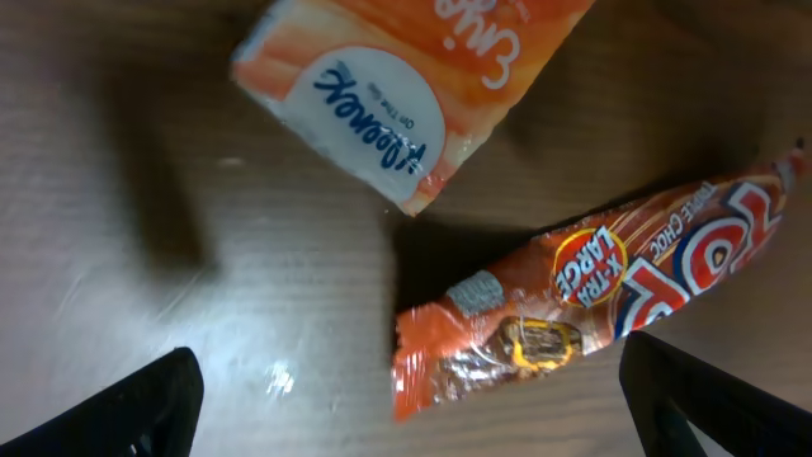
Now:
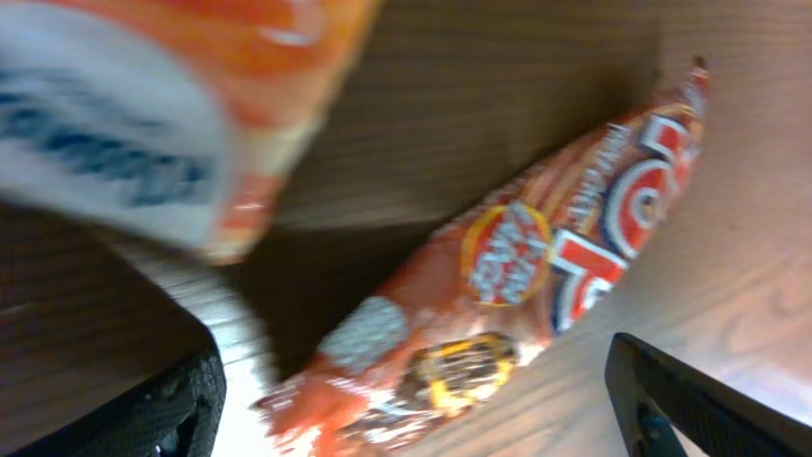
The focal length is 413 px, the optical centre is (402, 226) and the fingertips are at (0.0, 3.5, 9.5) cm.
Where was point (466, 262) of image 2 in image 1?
[555, 265]
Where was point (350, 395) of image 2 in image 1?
[459, 331]
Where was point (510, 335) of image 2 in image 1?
[579, 328]
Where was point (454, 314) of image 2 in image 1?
[539, 299]
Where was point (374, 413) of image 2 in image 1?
[470, 352]
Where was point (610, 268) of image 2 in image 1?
[676, 297]
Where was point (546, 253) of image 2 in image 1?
[620, 273]
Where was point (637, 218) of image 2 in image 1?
[708, 263]
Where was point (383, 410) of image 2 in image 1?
[476, 352]
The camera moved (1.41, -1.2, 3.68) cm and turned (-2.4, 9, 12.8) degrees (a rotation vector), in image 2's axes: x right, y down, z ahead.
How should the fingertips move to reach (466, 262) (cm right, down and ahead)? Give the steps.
In image 1: (555, 265)
Lens distortion: small
Without the rotation = (555, 265) rotated by (2.4, -9, -12.8) degrees = (488, 220)
Disparity in y = 220 - 262 = -42 px
Pixels from centre = 220 - 226 = -6 px
Depth = (focal length · move down - pixels from centre · move ahead) / disparity = (413 · (-1.2) - (-6) · 3.68) / (-42) = (-495.6 - (-22.08)) / (-42) = -473.52 / (-42) = 11.3 cm
Right of the camera = (x - centre x) · depth / focal length = (466 - 402) · 11.3 / 413 = 1.8 cm
Down from the camera = (y - centre y) · depth / focal length = (262 - 226) · 11.3 / 413 = 1.0 cm
From the fingertips = (right, down, depth) - fingertips = (1.8, 1.0, 11.3) - (0.0, 3.5, 9.5) = (1.8, -2.5, 1.8) cm
Between the fingers? no
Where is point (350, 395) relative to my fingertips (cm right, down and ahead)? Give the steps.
In image 1: (459, 331)
Lens distortion: small
Without the rotation = (459, 331) rotated by (2.4, -9, -12.8) degrees = (413, 304)
Disparity in y = 304 - 395 = -91 px
Pixels from centre = 304 - 226 = 78 px
Depth = (focal length · move down - pixels from centre · move ahead) / disparity = (413 · (-1.2) - 78 · 3.68) / (-91) = (-495.6 - 287.04) / (-91) = -782.64 / (-91) = 8.6 cm
Right of the camera = (x - centre x) · depth / focal length = (350 - 402) · 8.6 / 413 = -1.1 cm
Down from the camera = (y - centre y) · depth / focal length = (395 - 226) · 8.6 / 413 = 3.5 cm
From the fingertips = (right, down, depth) - fingertips = (-1.1, 3.5, 8.6) - (0.0, 3.5, 9.5) = (-1.1, 0.0, -0.9) cm
Between the fingers? yes
